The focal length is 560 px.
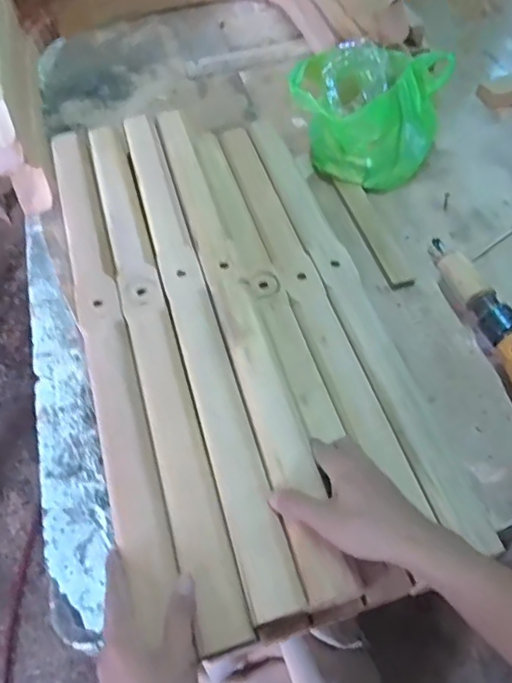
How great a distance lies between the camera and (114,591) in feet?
1.42

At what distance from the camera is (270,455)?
1.631ft

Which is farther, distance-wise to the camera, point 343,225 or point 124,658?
point 343,225

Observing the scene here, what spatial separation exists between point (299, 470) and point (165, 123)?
53.2cm

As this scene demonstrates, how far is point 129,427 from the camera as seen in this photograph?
52.0 centimetres

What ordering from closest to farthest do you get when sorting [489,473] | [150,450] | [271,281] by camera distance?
1. [150,450]
2. [489,473]
3. [271,281]

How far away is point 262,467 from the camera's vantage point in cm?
49.1

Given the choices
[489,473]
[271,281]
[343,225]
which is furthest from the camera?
[343,225]

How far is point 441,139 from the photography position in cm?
82.5

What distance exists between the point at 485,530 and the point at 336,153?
542mm

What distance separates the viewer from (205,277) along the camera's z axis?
61.3 centimetres

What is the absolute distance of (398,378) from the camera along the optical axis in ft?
1.91

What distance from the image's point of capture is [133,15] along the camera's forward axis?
1.11 metres

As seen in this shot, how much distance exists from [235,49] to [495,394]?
78.2 cm

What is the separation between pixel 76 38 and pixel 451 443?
100.6 cm

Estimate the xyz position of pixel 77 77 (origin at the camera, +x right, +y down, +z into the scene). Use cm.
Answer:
(-32.2, -47.5, 100.3)

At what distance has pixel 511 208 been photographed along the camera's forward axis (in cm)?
76.7

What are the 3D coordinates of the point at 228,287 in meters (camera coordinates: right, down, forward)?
(-0.030, -0.059, 0.602)

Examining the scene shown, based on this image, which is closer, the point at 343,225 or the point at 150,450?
the point at 150,450

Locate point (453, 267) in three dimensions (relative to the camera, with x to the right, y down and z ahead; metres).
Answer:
(0.235, -0.088, 0.660)

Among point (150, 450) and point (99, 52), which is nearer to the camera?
point (150, 450)

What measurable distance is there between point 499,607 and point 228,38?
102.5 centimetres

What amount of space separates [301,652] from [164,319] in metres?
0.42
